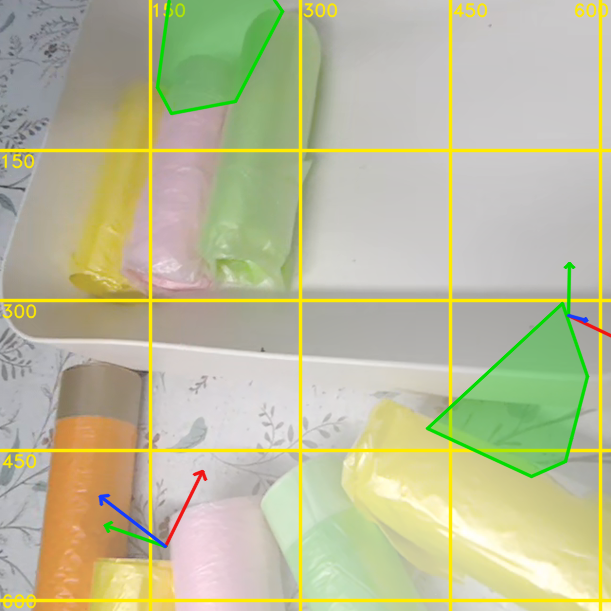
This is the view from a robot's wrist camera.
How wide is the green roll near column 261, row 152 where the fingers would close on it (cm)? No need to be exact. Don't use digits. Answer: Five centimetres
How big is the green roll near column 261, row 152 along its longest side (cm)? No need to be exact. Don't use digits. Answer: Fifteen centimetres
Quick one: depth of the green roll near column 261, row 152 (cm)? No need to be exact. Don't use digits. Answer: Thirty-five centimetres
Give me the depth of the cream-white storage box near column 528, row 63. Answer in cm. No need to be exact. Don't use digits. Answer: Thirty-four centimetres
